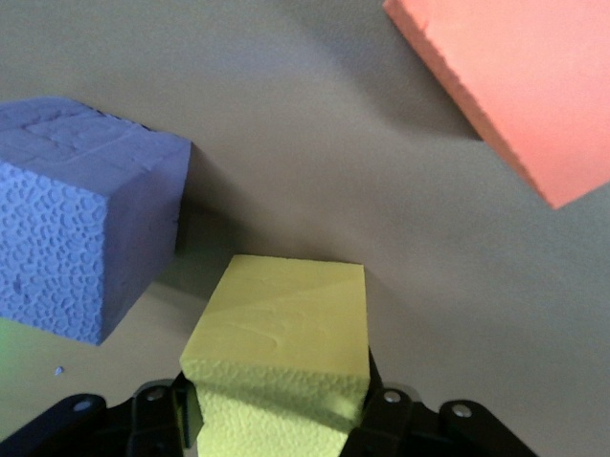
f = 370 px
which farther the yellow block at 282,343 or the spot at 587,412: spot at 587,412
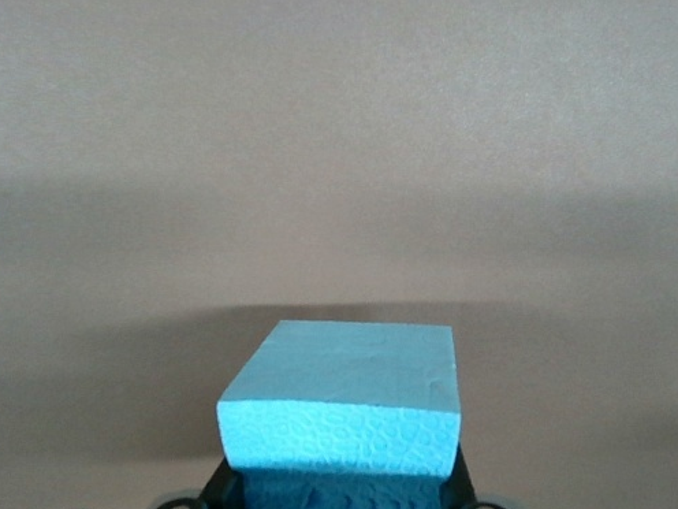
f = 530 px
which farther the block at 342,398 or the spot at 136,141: spot at 136,141
